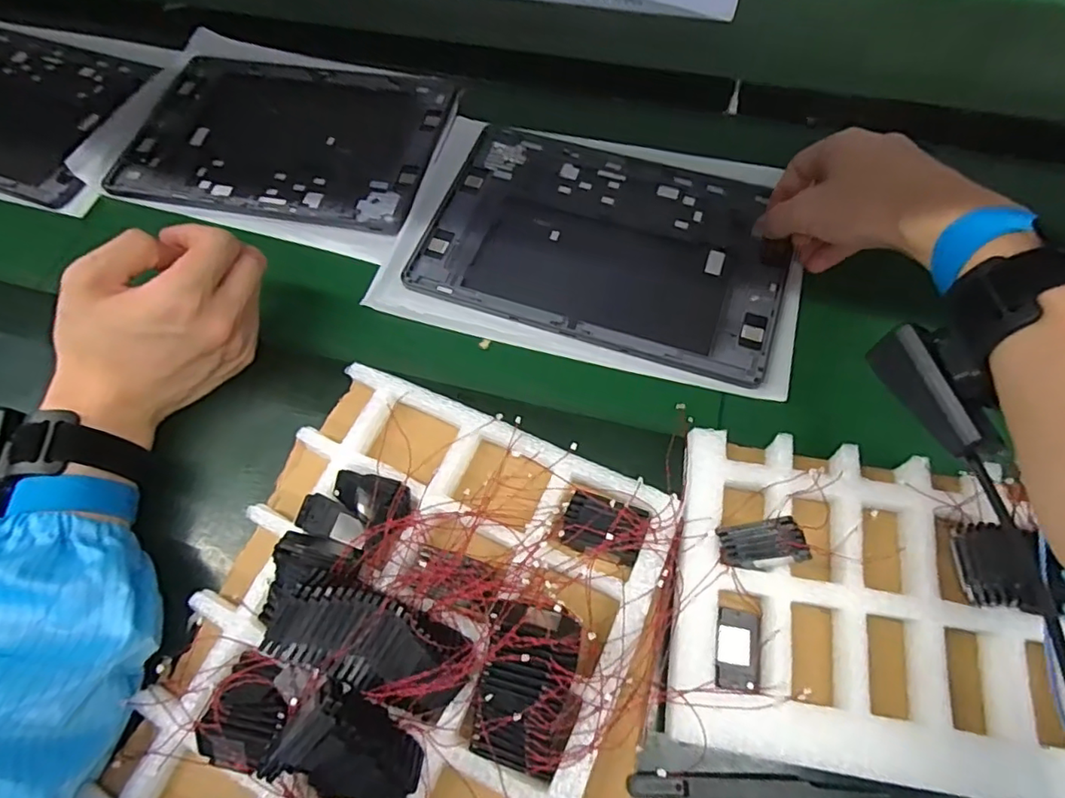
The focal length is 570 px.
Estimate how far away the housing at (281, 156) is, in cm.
48.6
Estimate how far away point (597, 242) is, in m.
0.41
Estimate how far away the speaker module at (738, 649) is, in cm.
28.6
